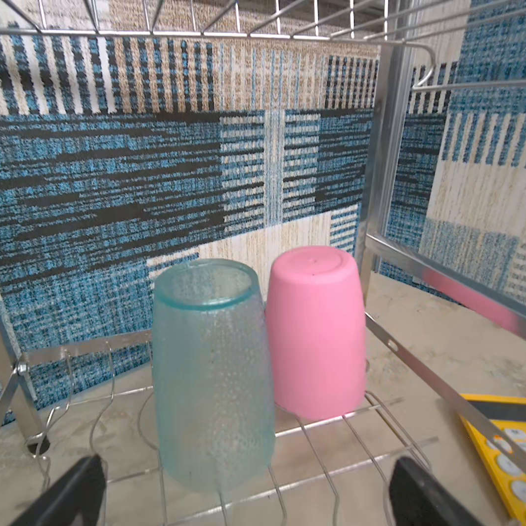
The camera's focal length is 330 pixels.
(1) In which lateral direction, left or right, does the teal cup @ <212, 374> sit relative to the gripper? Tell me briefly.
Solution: Left.
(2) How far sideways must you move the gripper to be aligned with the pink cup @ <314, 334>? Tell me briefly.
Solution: About 0.049 m to the right.
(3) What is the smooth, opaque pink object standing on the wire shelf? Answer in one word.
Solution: Cup
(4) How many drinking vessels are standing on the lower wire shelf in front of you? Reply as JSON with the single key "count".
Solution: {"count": 2}
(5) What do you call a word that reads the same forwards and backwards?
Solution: A word that reads the same in both directions is called a palindrome.
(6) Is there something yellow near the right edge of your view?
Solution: Yes, there is.
